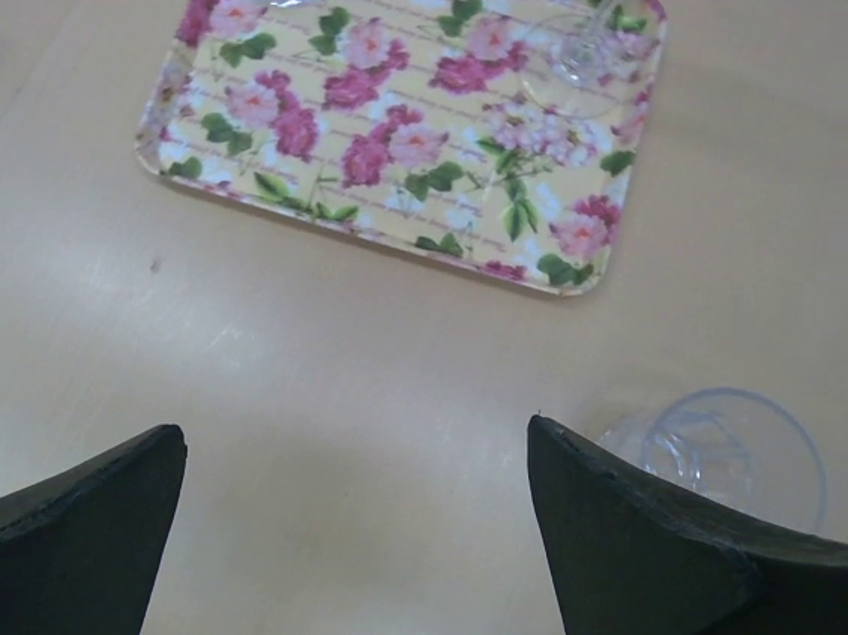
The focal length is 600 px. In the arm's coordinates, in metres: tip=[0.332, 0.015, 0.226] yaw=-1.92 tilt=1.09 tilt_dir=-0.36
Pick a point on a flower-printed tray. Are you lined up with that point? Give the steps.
Flower-printed tray: pixel (369, 116)
Where the gripper would land if lowered vertically: (365, 464)
Error right in the picture ≈ 0.005 m
Error up in the picture ≈ 0.217 m
Picture right, in the arm's axes = (cos(yaw), sin(yaw)) = (cos(-1.92), sin(-1.92)) = (-0.342, -0.940)
Picture up, in the arm's axes = (-sin(yaw), cos(yaw)) = (0.940, -0.342)
Move = error right · picture right + error up · picture up = 0.005 · (-0.342, -0.940) + 0.217 · (0.940, -0.342) = (0.202, -0.079) m
Target = tip + move = (0.332, 0.015) + (0.202, -0.079) = (0.534, -0.064) m
Distance to move = √(0.202² + (-0.079)²) = 0.217 m
Lined up (within 0.02 m)? 0.217 ≥ 0.02, so no
